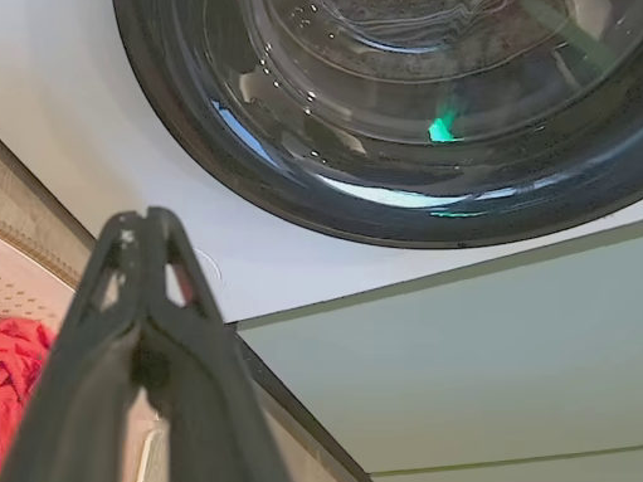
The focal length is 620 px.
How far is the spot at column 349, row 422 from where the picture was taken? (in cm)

99.0 cm.

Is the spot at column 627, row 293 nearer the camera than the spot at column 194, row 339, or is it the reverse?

The spot at column 194, row 339.

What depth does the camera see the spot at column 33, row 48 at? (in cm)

51.0 cm.

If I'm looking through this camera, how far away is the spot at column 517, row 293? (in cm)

73.6 cm.

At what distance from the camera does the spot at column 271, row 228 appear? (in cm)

65.8 cm.

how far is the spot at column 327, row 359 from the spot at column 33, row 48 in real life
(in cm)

54.5 cm.

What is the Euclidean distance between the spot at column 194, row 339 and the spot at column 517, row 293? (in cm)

69.1 cm.

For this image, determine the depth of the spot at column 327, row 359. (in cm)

85.9 cm.

